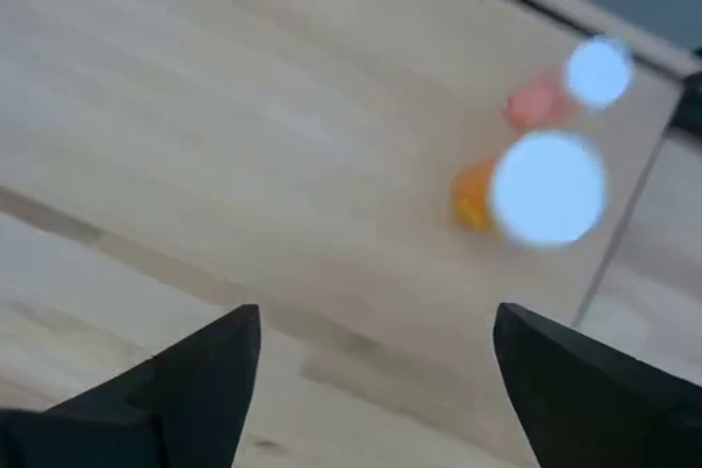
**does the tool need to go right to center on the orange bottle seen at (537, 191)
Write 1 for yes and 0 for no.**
1

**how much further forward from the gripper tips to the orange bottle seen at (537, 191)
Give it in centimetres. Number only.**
8.1

